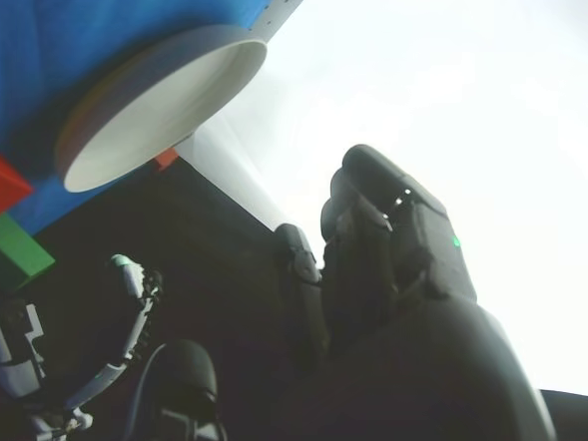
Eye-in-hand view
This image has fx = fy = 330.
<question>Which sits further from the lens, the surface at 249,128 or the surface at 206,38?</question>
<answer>The surface at 249,128</answer>
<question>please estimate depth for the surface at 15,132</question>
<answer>19.7 centimetres</answer>
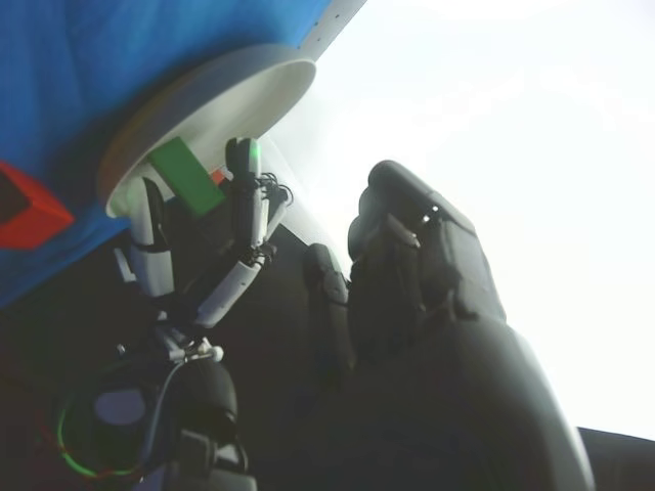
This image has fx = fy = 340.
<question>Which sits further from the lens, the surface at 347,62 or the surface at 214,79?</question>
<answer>The surface at 347,62</answer>
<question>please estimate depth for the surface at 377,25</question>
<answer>34.9 centimetres</answer>
